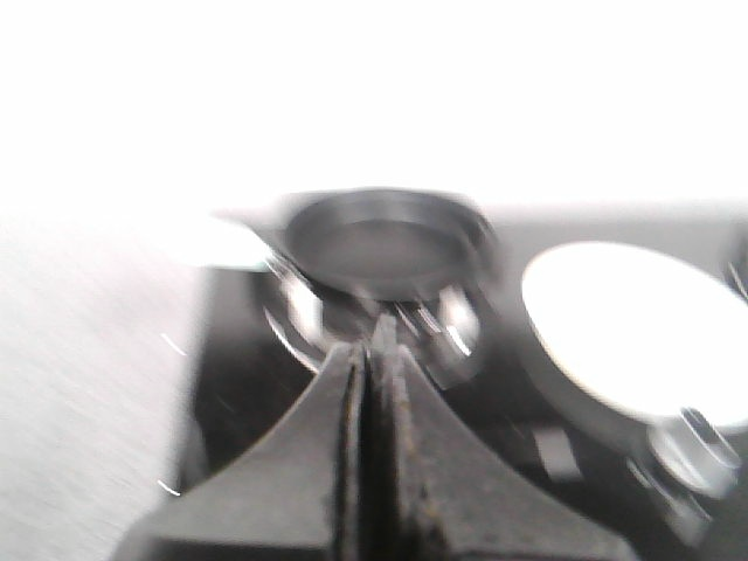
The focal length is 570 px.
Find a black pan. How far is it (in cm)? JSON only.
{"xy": [380, 244], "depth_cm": 46.0}
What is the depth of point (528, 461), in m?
0.363
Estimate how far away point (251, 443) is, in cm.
36.5
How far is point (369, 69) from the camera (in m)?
0.645
